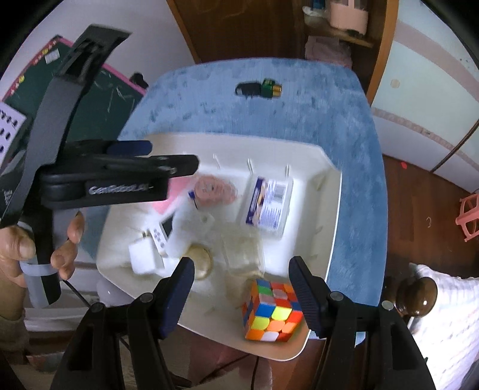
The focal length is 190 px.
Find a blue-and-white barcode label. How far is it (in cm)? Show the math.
Position in the image: (266, 205)
Edges: (261, 228), (273, 180)
Size in the image = √((273 − 261)² + (228 − 180)²) = 49 px
Real size ≈ 6.8 cm
Distance = focal length × real size ÷ size in the image = 190 × 6.8 ÷ 49 = 26.4 cm
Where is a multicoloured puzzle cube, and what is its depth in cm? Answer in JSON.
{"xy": [271, 314], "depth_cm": 16.4}
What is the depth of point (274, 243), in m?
0.258
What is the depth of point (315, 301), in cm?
7.2
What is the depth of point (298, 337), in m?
0.162
